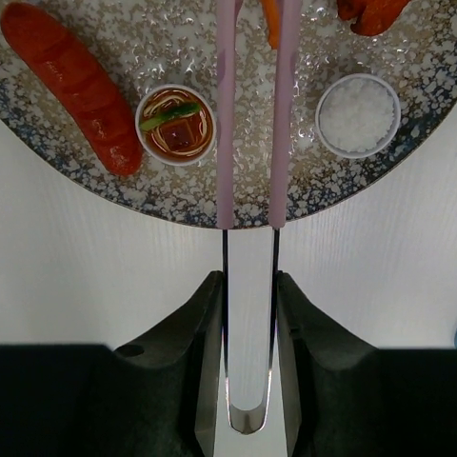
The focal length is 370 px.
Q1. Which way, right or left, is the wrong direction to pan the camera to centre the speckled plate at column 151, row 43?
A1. right

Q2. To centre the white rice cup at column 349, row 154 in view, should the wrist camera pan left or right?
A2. right

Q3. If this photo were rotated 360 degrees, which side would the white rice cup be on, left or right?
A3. right

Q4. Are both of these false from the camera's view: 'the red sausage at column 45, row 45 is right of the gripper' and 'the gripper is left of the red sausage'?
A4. yes

